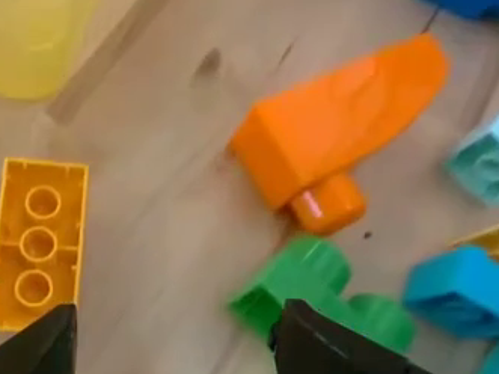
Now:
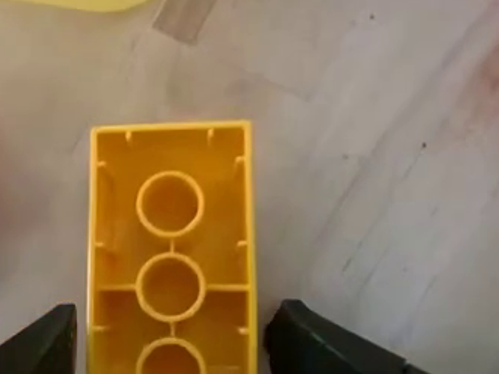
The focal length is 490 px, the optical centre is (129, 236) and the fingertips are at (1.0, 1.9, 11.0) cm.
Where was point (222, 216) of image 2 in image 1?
[69, 211]
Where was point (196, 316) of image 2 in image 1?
[50, 260]
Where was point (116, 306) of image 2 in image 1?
[6, 252]
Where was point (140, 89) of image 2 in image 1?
[34, 144]
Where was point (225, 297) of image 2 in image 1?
[67, 252]
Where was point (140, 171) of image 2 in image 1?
[29, 183]
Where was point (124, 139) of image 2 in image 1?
[22, 166]
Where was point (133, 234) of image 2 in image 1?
[21, 216]
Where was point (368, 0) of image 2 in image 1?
[162, 119]
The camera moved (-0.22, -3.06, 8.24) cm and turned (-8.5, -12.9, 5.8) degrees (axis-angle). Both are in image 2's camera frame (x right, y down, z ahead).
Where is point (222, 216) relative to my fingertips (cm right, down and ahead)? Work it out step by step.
Same point in image 1: (69, 211)
Lens distortion: small
With the camera's turn undone = (69, 211) rotated by (8.5, 12.9, -5.8) degrees = (174, 138)
Disparity in y = 138 − 216 = -78 px
Pixels from centre = 138 − 236 = -98 px
Depth = (focal length × move down − pixels from centre × move ahead) / disparity = (490 × (-3.06) − (-98) × 8.24) / (-78) = (-1499.4 − (-807.52)) / (-78) = -691.88 / (-78) = 8.9 cm
Right of the camera = (x − centre x) × depth / focal length = (222 − 129) × 8.9 / 490 = 1.7 cm
Down from the camera = (y − centre y) × depth / focal length = (216 − 236) × 8.9 / 490 = -0.4 cm
From the fingertips = (right, down, depth) − fingertips = (1.7, -0.4, 8.9) − (1.0, 1.9, 11.0) = (0.7, -2.3, -2.1) cm
Would closing now pinch that exact spot? no
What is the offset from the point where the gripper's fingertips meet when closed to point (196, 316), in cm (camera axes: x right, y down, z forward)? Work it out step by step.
Same point in image 1: (50, 260)
Lens distortion: small
With the camera's turn undone = (50, 260) rotated by (8.5, 12.9, -5.8) degrees = (160, 189)
Disparity in y = 189 − 316 = -127 px
Pixels from centre = 189 − 236 = -47 px
Depth = (focal length × move down − pixels from centre × move ahead) / disparity = (490 × (-3.06) − (-47) × 8.24) / (-127) = (-1499.4 − (-387.28)) / (-127) = -1112.12 / (-127) = 8.8 cm
Right of the camera = (x − centre x) × depth / focal length = (196 − 129) × 8.8 / 490 = 1.2 cm
Down from the camera = (y − centre y) × depth / focal length = (316 − 236) × 8.8 / 490 = 1.4 cm
From the fingertips = (right, down, depth) − fingertips = (1.2, 1.4, 8.8) − (1.0, 1.9, 11.0) = (0.2, -0.5, -2.2) cm
Would closing now pinch that exact spot? maybe
